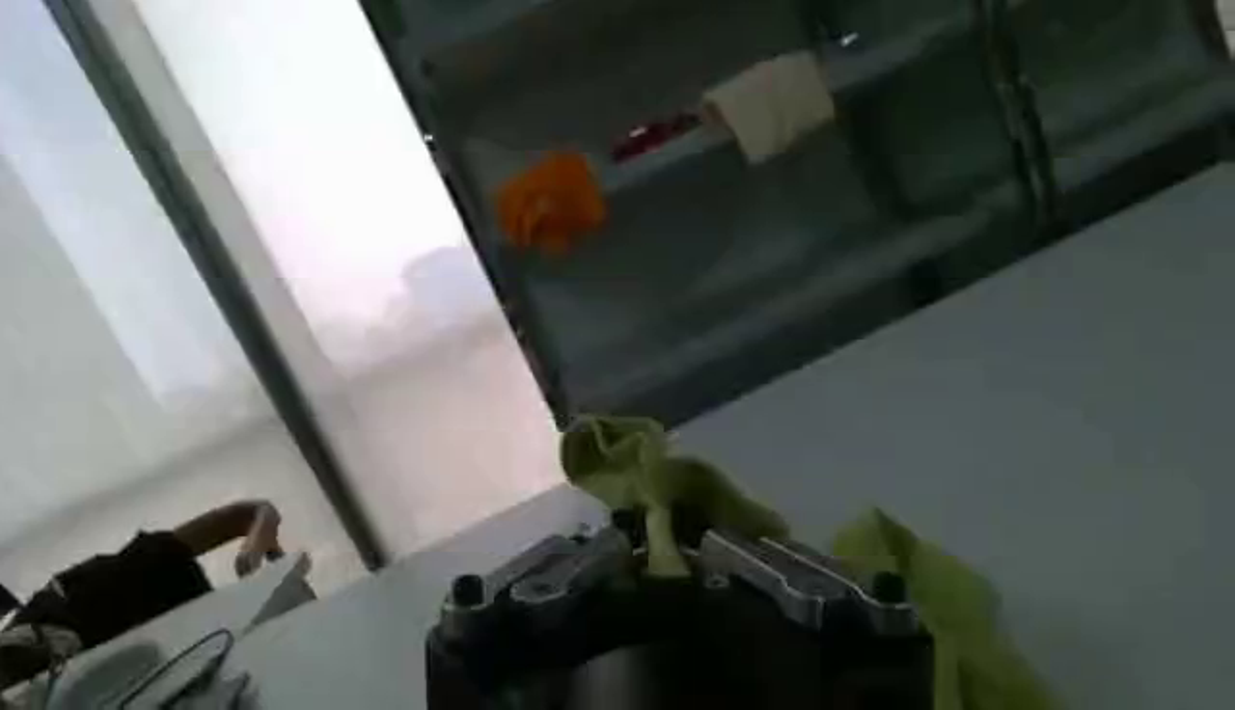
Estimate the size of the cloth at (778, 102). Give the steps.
Real size: about 19.7 cm
Edges: (732, 129), (822, 77)
Size in pixels = sqrt((822 - 732)^2 + (129 - 77)^2) = 104 px
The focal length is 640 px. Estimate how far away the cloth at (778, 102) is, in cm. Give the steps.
Distance from the camera = focal length * real size / size in pixels = 640 * 19.7 / 104 = 121.2 cm
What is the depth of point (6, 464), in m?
1.673
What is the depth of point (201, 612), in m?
0.750
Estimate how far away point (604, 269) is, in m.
1.525
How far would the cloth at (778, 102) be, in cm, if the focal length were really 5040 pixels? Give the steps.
Distance from the camera = focal length * real size / size in pixels = 5040 * 19.7 / 104 = 954.7 cm
